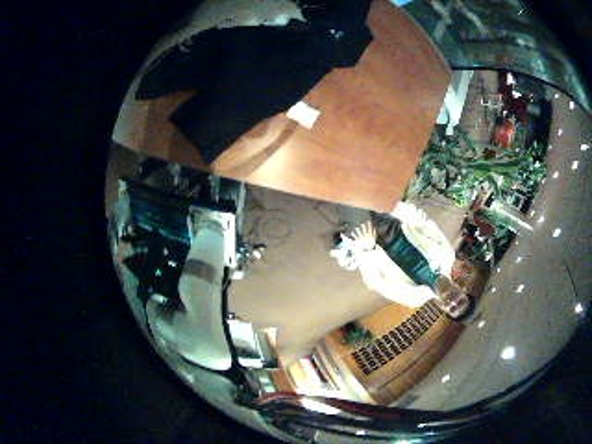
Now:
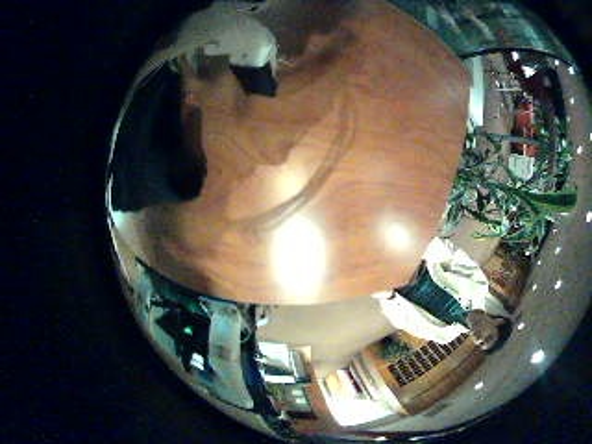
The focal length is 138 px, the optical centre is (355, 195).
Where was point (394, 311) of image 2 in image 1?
[369, 267]
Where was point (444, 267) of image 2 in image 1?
[417, 230]
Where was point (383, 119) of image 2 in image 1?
[399, 80]
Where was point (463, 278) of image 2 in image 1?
[433, 243]
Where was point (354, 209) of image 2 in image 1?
[376, 120]
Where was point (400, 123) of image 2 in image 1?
[406, 86]
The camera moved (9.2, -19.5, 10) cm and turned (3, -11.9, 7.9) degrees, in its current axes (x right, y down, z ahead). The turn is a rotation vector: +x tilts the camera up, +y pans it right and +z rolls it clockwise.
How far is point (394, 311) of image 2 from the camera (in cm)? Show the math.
Match in image 1: (369, 267)
Lens distortion: too large to triangulate
Depth ≈ 60.4 cm
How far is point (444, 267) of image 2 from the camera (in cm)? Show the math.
Match in image 1: (417, 230)
Lens distortion: too large to triangulate
Depth ≈ 62.7 cm
